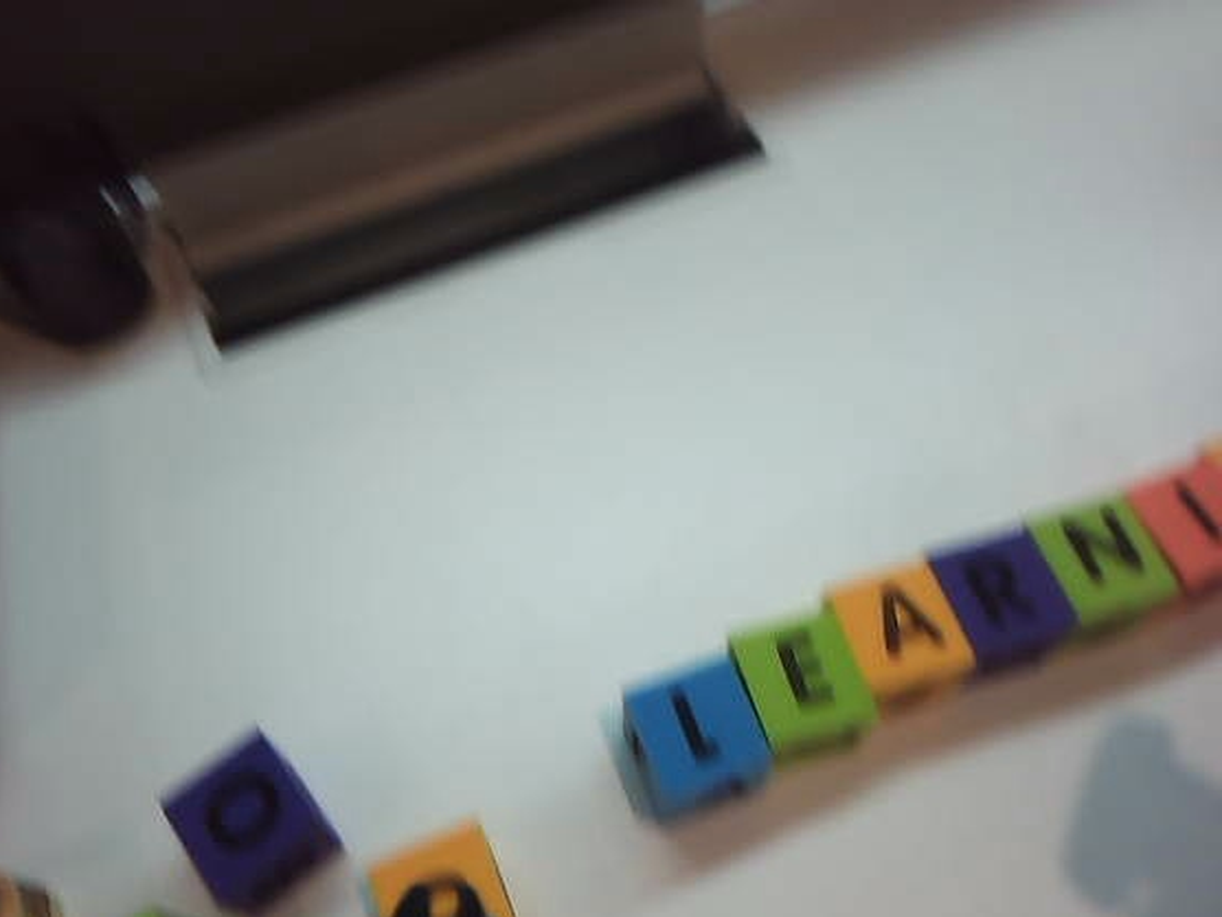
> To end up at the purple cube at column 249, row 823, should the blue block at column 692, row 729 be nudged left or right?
left
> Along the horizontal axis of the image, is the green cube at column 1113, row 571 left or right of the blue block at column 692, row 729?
right
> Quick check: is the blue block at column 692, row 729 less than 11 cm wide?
Yes.
